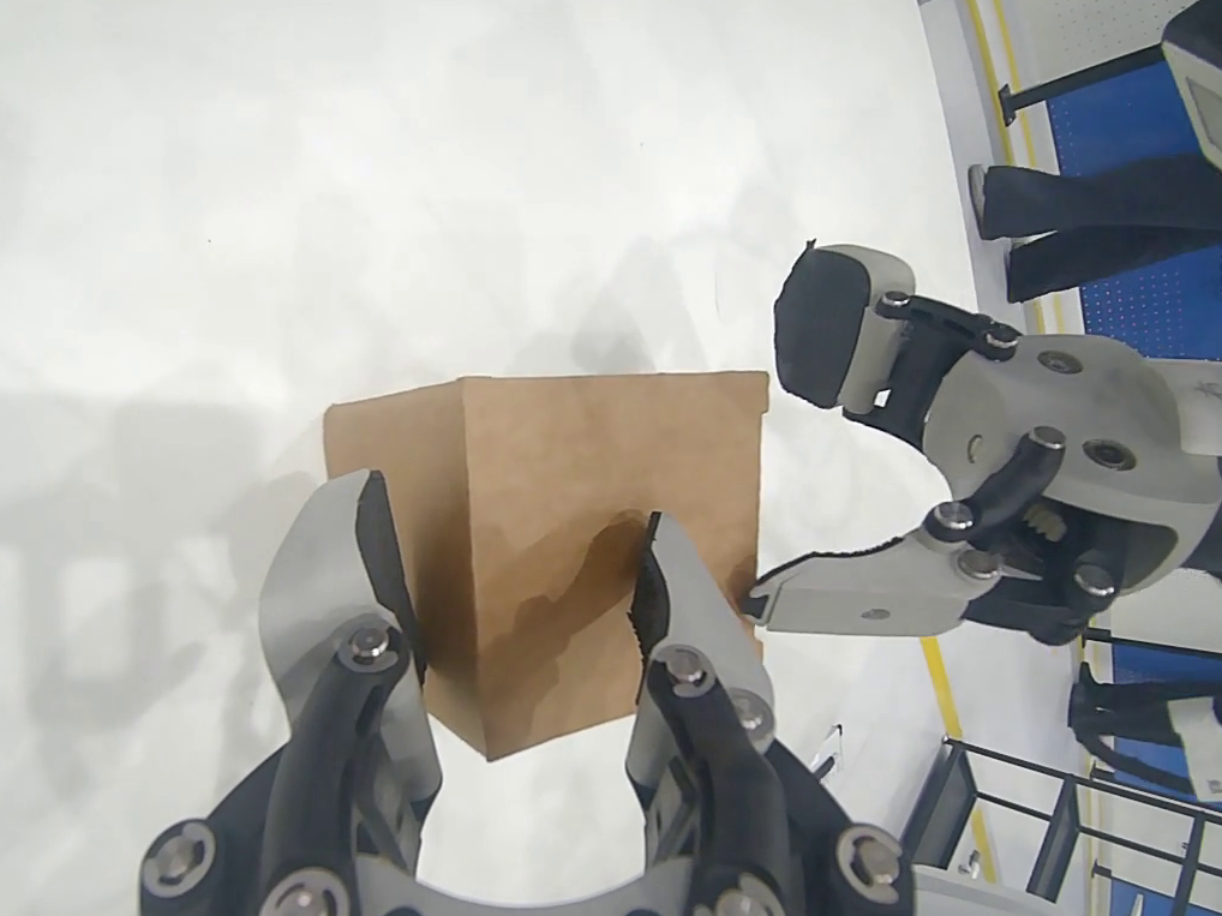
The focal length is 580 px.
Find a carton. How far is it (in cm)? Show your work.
Location: (610, 510)
Opposite edges: (544, 378), (553, 740)
Span in pixels = √((553 − 544)² + (740 − 378)²) = 362 px
Physical span ≈ 7.9 cm
Depth = focal length × physical span ÷ span in pixels = 580 × 7.9 ÷ 362 = 12.7 cm
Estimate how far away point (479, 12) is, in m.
0.18
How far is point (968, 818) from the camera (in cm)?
208.9
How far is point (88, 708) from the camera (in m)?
0.14
